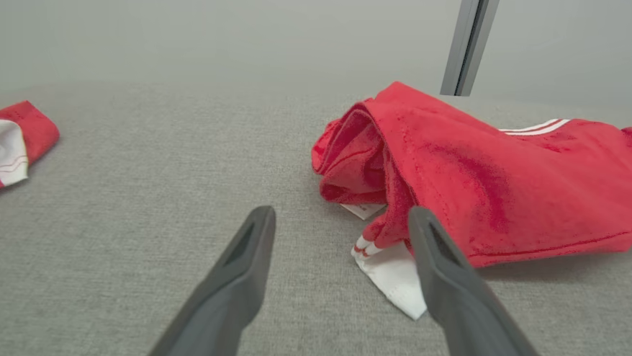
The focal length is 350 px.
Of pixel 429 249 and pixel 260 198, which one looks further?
pixel 260 198

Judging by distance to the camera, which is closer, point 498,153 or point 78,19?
point 498,153

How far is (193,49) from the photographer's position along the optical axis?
708mm

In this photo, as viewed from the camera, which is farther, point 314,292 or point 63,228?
point 63,228

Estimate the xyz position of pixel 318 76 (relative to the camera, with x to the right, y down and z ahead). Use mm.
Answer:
(6, -200, 709)

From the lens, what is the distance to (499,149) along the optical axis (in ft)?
0.55

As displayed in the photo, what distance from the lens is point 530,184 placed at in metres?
0.16

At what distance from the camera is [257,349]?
15.8cm

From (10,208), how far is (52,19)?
2.108 feet

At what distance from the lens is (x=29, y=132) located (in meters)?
0.29

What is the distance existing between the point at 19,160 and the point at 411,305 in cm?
28.0

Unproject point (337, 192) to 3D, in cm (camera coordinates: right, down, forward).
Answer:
(1.3, 0.9, 21.7)

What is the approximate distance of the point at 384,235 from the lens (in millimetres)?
164

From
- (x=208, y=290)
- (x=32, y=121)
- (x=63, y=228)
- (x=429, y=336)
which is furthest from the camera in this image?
(x=32, y=121)

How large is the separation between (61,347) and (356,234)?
151mm

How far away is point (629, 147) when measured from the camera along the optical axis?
277 millimetres

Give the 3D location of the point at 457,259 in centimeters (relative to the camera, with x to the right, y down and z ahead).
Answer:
(3.3, 1.9, 7.9)

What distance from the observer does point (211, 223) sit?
0.22 meters

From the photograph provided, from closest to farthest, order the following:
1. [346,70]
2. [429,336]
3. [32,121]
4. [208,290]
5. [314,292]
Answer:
[208,290]
[429,336]
[314,292]
[32,121]
[346,70]

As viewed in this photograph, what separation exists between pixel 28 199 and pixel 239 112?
0.571 feet

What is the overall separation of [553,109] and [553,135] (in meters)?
0.10

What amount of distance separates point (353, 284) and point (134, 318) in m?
0.11

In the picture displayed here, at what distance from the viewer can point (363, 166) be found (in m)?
0.19
